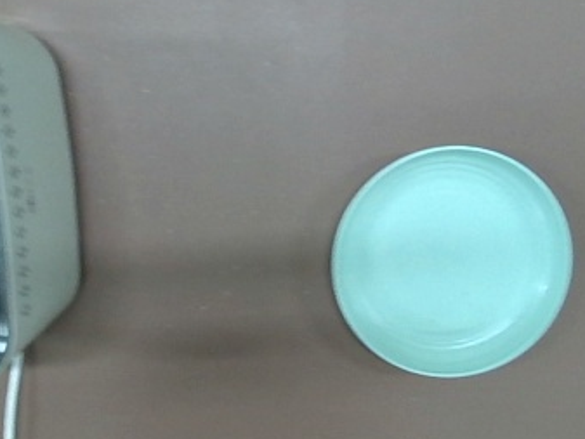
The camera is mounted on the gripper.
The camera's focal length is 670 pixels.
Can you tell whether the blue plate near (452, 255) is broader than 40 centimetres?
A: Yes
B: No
B
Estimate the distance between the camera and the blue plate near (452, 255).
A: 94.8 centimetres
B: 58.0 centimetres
B
